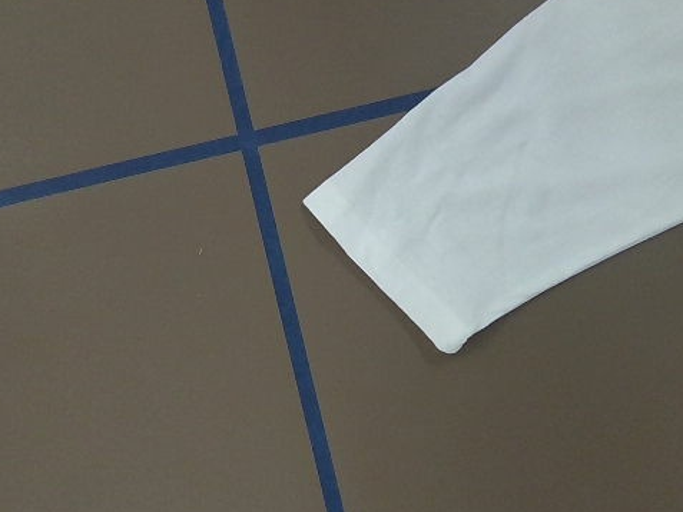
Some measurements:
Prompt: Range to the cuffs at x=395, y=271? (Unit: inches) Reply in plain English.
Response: The distance from the camera to the cuffs at x=395, y=271 is 15.6 inches.

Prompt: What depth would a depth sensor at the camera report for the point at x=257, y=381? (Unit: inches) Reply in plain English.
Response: The range from the camera to the point at x=257, y=381 is 15.5 inches.

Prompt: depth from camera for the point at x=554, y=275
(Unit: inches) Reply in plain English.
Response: The distance between the lens and the point at x=554, y=275 is 15.5 inches.

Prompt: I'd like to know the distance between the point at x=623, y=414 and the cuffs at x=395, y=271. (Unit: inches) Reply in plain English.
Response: A straight line from the point at x=623, y=414 to the cuffs at x=395, y=271 would be 6.3 inches long.

